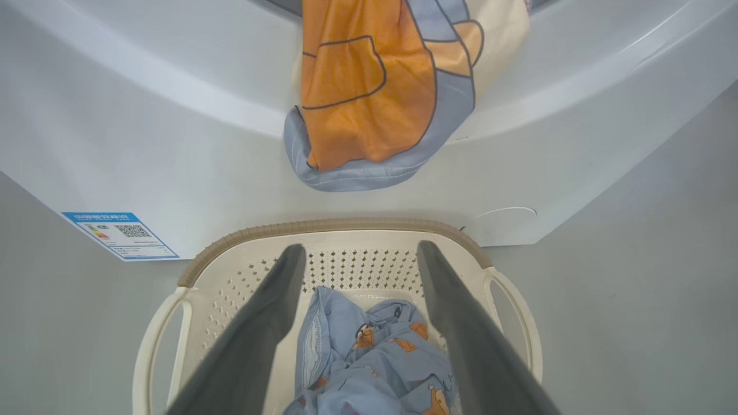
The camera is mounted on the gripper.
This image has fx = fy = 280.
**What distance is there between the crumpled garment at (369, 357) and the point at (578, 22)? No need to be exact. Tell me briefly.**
The distance from the crumpled garment at (369, 357) to the point at (578, 22) is 33 cm.

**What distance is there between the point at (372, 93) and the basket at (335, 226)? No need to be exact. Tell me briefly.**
The distance from the point at (372, 93) to the basket at (335, 226) is 16 cm.

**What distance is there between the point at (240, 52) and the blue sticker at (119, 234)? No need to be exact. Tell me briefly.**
The distance from the point at (240, 52) to the blue sticker at (119, 234) is 24 cm.

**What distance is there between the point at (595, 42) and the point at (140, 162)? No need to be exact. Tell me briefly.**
The distance from the point at (595, 42) to the point at (140, 162) is 33 cm.

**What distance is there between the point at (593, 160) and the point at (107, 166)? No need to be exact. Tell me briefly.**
The distance from the point at (593, 160) to the point at (107, 166) is 41 cm.

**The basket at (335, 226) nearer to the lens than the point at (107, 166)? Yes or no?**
No

